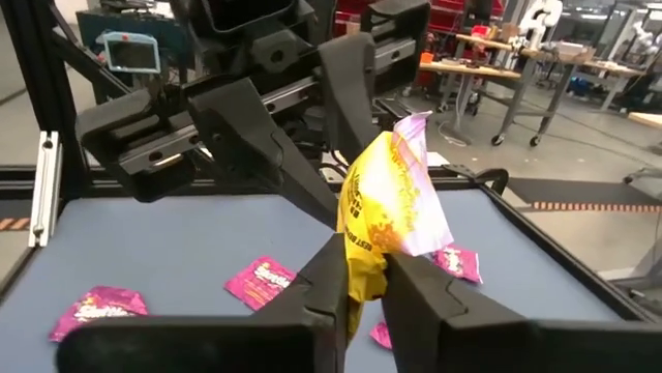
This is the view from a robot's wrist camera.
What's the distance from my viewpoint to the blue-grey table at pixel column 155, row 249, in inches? 17.0 in
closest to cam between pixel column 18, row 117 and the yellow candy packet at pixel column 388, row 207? The yellow candy packet at pixel column 388, row 207
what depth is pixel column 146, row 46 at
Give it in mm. 2135 mm
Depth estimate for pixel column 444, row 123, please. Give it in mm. 3937 mm
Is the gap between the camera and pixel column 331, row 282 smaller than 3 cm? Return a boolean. False
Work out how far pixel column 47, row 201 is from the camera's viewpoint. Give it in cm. 42.8 cm
